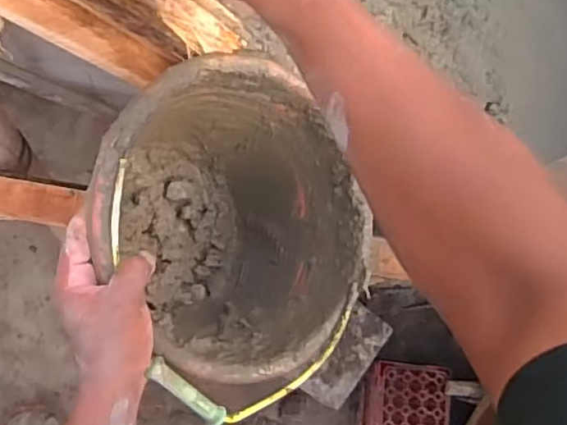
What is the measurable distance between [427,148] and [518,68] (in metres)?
1.03

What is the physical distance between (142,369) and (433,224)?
0.831 ft

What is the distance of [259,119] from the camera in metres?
0.65

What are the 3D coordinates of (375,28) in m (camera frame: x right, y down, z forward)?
(0.050, -0.103, 0.362)

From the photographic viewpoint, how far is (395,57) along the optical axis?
0.36 m

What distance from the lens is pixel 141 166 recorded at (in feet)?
2.25

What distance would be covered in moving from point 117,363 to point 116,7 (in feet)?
0.91

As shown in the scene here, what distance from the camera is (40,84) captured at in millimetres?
1432

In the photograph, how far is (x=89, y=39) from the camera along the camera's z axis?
1.723ft

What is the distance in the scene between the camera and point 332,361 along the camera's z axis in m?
2.69

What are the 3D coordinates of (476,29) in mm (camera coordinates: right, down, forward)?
(322, -306, 1107)

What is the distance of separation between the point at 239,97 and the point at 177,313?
261 mm

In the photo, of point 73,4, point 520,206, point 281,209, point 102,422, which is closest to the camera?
point 520,206

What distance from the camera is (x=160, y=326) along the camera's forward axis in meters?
0.52

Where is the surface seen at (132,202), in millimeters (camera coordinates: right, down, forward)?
(-156, -10, 632)

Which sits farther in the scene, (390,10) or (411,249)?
(390,10)

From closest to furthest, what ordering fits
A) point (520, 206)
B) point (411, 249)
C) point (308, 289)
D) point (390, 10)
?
point (520, 206) → point (411, 249) → point (308, 289) → point (390, 10)

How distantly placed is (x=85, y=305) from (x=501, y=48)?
0.98 meters

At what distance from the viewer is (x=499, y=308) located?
12.84 inches

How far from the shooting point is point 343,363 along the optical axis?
2691 millimetres

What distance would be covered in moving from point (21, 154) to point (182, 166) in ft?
0.76

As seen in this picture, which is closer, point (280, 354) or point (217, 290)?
point (280, 354)

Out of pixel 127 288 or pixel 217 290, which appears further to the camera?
pixel 217 290
